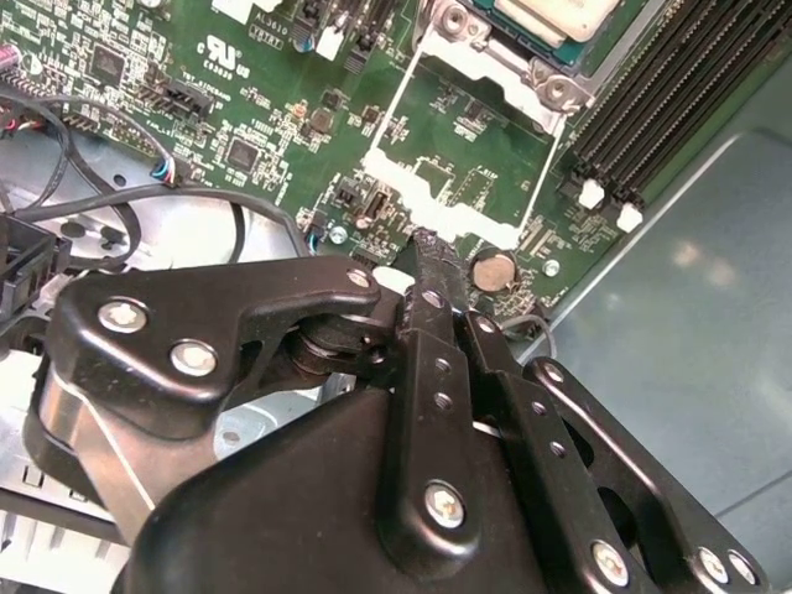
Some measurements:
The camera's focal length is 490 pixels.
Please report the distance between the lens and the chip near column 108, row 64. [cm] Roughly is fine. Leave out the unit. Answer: 19
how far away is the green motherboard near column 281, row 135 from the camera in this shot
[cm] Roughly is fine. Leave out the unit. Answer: 20
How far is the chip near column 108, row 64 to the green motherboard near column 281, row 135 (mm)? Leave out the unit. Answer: 70
